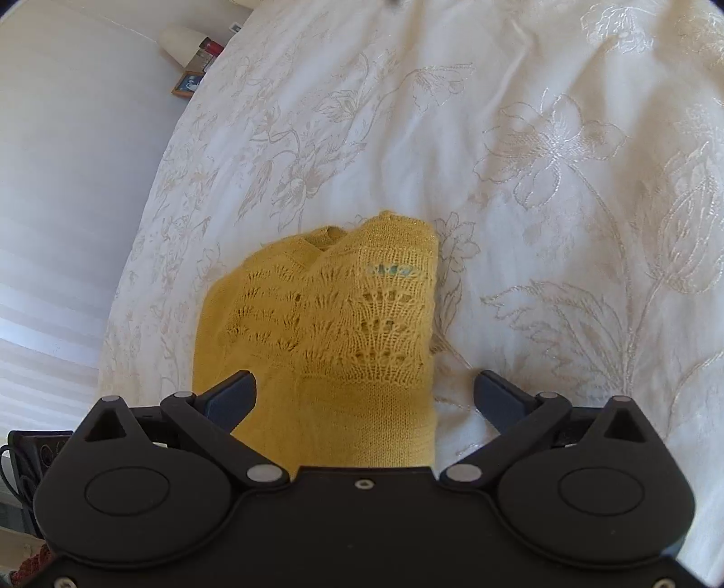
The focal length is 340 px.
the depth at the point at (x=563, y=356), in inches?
It's roughly 4.4 inches from the lens.

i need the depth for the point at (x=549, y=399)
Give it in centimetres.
I'd estimate 8.3 centimetres.

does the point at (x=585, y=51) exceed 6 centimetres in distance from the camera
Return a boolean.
True

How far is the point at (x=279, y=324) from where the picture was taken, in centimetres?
Estimated at 17.5 centimetres.

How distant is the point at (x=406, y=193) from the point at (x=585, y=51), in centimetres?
Looks like 14.2 centimetres.

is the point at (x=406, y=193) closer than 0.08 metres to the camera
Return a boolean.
False

